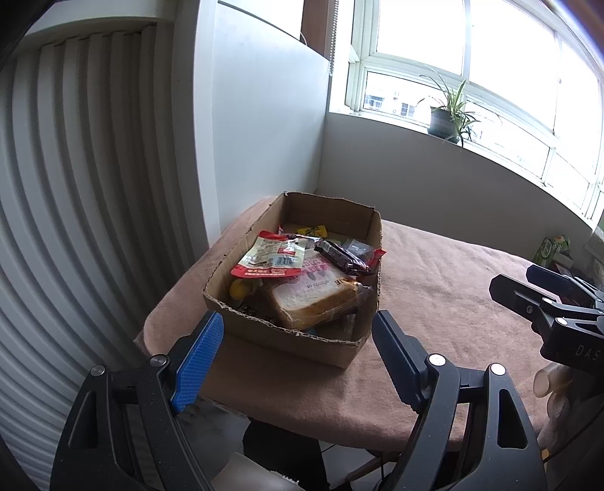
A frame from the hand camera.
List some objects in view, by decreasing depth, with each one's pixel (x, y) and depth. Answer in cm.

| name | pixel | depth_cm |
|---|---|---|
| potted green plant | [450, 121] | 63.0 |
| cardboard box | [343, 217] | 38.6 |
| yellow snack packet | [319, 231] | 38.1 |
| red white snack packet | [271, 255] | 26.9 |
| yellow fruit | [240, 288] | 25.6 |
| packaged sliced bread | [321, 292] | 21.8 |

